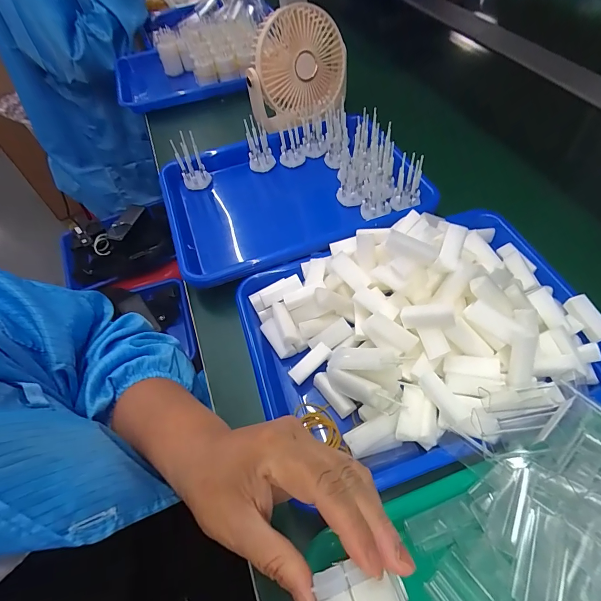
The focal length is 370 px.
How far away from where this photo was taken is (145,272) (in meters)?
0.947

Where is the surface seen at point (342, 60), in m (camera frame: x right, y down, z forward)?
(0.068, -0.379, 0.575)

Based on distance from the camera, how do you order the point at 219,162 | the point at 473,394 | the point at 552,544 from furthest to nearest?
the point at 219,162, the point at 473,394, the point at 552,544

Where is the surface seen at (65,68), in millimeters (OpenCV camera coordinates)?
(-501, -498, 807)

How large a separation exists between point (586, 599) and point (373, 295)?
0.846 feet

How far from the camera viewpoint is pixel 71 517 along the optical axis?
7.23 inches

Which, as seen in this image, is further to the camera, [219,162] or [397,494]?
[219,162]

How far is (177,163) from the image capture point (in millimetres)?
533

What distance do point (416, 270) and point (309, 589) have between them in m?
0.252

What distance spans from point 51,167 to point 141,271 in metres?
0.430

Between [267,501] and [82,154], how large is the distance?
1.132 metres

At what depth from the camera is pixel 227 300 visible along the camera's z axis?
435 millimetres

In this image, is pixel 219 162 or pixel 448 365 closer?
pixel 448 365

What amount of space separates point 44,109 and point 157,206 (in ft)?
1.108

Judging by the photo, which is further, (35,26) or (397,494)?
(35,26)

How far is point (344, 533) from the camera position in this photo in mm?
162

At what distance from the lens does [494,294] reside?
30.8 centimetres

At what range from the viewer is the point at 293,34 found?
21.48 inches

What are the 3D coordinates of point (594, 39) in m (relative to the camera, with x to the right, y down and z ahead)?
(0.849, -0.754, 1.017)

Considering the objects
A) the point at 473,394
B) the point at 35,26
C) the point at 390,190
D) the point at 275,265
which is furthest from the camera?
the point at 35,26

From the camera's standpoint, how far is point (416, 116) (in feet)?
3.379

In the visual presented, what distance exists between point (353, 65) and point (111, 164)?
0.714 m

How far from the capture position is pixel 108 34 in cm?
77.8
